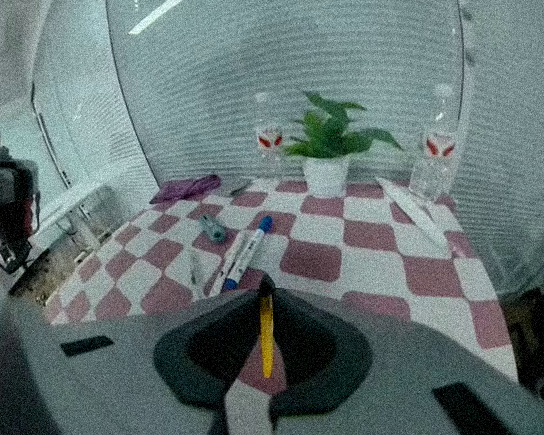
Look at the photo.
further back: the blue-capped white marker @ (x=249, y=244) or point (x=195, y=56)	Point (x=195, y=56)
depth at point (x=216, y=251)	28.1 cm
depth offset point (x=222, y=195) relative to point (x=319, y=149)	17.2 cm
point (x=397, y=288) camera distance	17.7 cm
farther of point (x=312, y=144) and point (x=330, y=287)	Point (x=312, y=144)
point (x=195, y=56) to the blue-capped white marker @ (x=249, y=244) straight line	55.2 cm
